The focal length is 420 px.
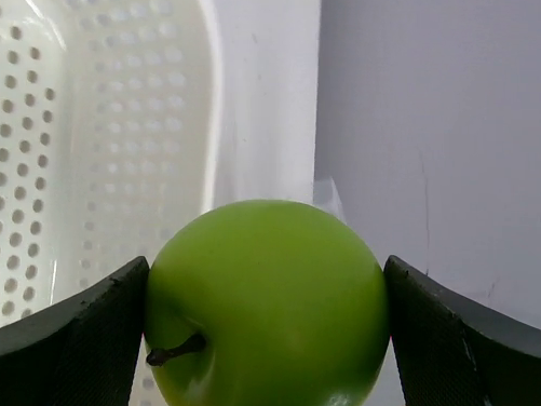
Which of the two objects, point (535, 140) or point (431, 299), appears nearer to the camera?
point (431, 299)

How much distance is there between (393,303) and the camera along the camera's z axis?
5.38 inches

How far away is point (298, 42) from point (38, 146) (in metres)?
0.365

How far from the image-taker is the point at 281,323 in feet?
0.368

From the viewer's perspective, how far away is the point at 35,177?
221mm

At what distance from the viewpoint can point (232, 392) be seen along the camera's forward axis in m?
0.111

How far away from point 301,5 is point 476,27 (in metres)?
0.235

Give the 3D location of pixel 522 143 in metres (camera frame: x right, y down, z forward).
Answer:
(0.330, -0.078, 0.549)

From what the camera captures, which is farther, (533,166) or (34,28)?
(533,166)

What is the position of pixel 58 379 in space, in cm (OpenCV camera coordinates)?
(-4.2, 3.5, 8.3)

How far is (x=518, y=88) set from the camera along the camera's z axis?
0.540 metres

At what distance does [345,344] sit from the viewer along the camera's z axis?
0.116 metres

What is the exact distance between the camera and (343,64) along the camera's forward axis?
0.631m

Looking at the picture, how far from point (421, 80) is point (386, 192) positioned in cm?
16.7

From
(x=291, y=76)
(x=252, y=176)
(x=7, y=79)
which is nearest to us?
(x=7, y=79)

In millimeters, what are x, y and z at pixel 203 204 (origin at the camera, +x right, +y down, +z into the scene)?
(-35, 1, 224)

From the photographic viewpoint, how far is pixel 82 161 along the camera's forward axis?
0.757ft

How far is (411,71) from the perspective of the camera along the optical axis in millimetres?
595

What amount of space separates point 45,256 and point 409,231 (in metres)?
0.523

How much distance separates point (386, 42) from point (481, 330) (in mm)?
592

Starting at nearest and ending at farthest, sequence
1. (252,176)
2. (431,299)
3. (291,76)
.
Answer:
1. (431,299)
2. (252,176)
3. (291,76)

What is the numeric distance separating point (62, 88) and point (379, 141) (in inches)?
19.25

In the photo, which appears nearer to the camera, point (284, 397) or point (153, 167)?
point (284, 397)
